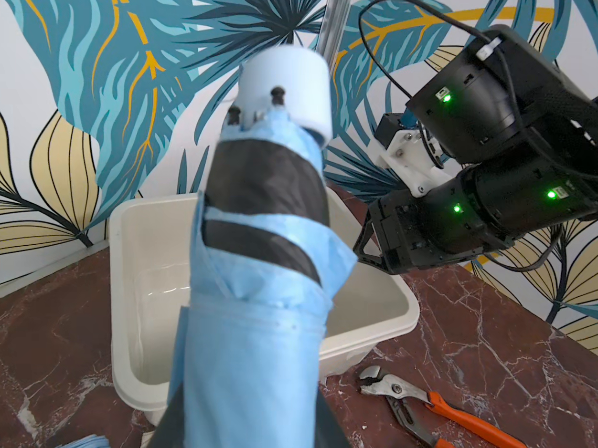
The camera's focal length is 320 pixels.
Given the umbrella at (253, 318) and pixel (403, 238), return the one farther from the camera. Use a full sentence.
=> Between the umbrella at (253, 318) and pixel (403, 238), the one lying at greater depth is pixel (403, 238).
